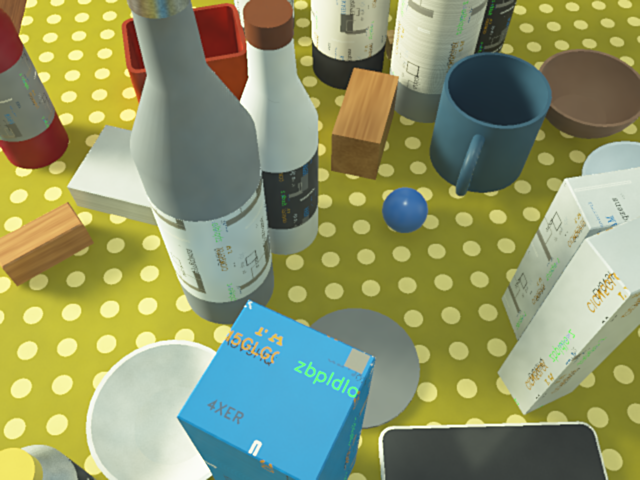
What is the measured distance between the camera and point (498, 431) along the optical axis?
1.540 feet

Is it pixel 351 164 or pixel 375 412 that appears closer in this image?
pixel 375 412

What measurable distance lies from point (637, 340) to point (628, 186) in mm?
180

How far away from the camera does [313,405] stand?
0.282m

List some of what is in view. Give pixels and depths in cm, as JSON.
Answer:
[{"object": "box", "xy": [578, 319], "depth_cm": 36.9}, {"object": "bowl", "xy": [591, 93], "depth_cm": 65.4}]

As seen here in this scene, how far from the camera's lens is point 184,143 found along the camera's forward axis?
0.352m

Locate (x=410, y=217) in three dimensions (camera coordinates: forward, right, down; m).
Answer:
(0.542, 0.077, -0.019)

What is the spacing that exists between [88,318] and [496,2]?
470mm

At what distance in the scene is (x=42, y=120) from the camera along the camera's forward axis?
57.6cm

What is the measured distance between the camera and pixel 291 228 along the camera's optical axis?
1.726 feet

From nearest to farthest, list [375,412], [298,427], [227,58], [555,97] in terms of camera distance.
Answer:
[298,427] < [375,412] < [227,58] < [555,97]

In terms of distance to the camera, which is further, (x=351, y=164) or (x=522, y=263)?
(x=351, y=164)

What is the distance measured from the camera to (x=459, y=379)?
49.9 centimetres

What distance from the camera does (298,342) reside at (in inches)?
11.72

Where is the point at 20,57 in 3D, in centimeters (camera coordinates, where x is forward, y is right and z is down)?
(52.6, -24.6, -15.0)

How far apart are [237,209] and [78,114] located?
0.330m

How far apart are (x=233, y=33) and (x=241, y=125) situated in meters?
0.332

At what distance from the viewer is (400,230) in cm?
55.3
